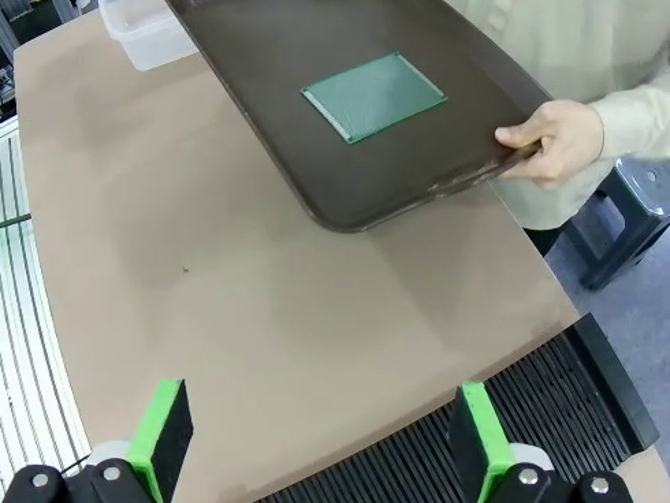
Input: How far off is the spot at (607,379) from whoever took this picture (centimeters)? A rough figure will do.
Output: 50
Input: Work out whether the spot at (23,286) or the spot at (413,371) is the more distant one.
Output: spot at (23,286)
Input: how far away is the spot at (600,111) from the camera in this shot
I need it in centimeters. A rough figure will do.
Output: 44
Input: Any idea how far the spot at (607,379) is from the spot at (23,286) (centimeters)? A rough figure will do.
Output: 87
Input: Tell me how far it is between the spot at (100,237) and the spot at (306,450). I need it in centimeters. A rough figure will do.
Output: 38
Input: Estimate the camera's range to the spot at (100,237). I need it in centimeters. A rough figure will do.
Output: 60
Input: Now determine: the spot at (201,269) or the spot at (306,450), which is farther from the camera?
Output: spot at (201,269)
